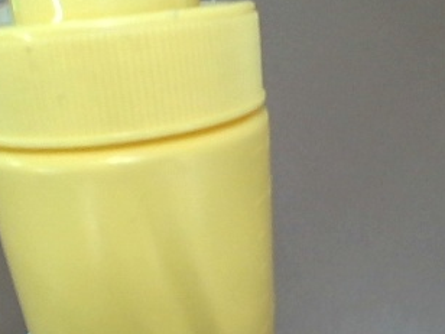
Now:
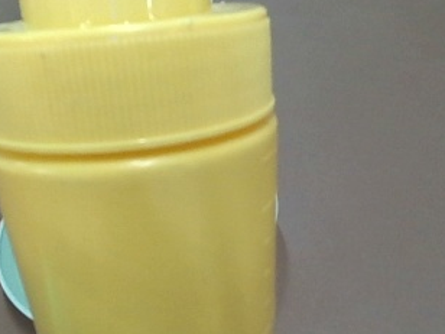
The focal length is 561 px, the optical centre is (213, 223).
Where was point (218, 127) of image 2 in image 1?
moved
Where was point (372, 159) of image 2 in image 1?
[398, 288]
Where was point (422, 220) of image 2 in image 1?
out of view
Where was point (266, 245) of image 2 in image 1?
moved
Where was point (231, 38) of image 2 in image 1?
moved
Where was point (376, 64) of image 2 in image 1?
[376, 114]
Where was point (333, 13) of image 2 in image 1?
[304, 23]
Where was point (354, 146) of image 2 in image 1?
[373, 268]
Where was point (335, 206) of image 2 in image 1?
out of view
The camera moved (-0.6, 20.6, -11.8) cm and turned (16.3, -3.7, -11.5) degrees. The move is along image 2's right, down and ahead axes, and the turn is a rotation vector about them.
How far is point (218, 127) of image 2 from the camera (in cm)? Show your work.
Match in image 1: it moved, so can't triangulate
Estimated depth ≈ 8.1 cm
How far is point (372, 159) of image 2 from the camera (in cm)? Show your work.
Match in image 1: (398, 288)
Lens distortion: small
Corrected for the turn = (398, 288) rotated by (-16.3, 3.7, 11.5) degrees = (422, 508)
Parallax in y = 508 − 159 = 349 px
Pixels from centre = 508 − 223 = 285 px
Depth = (focal length × move down − pixels from centre × move ahead) ÷ parallax = (561 × 20.6 − 285 × (-11.8)) ÷ 349 = (11556.6 − (-3363)) ÷ 349 = 14919.6 ÷ 349 = 42.7 cm
